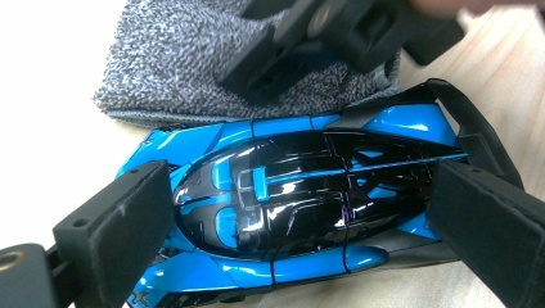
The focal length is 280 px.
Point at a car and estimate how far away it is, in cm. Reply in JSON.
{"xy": [301, 189], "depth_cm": 9.1}
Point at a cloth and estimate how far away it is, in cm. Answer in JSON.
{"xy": [180, 37], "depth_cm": 12.5}
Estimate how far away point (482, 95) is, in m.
0.15
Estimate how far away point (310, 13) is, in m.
0.08
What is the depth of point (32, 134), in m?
0.14
